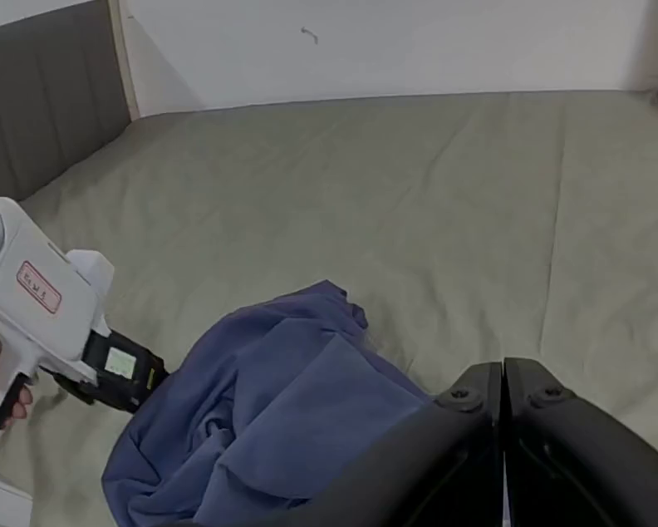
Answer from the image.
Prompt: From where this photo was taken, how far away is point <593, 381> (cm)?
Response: roughly 34.2 cm

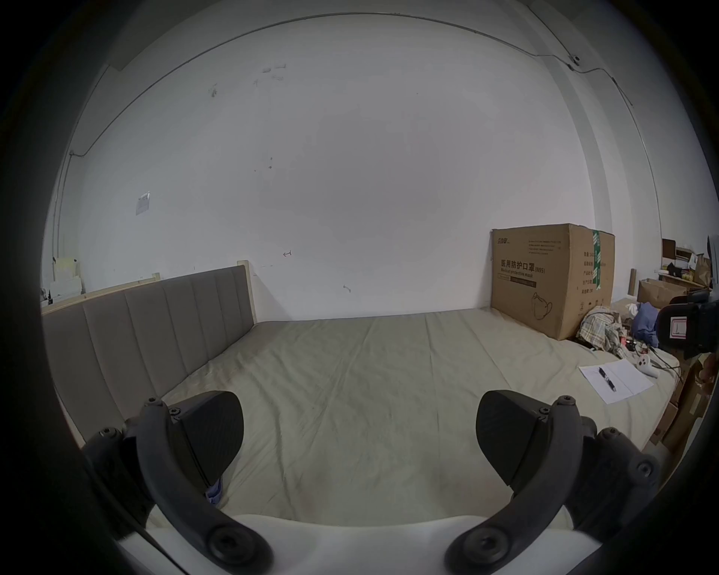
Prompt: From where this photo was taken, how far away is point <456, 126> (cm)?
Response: roughly 99.3 cm

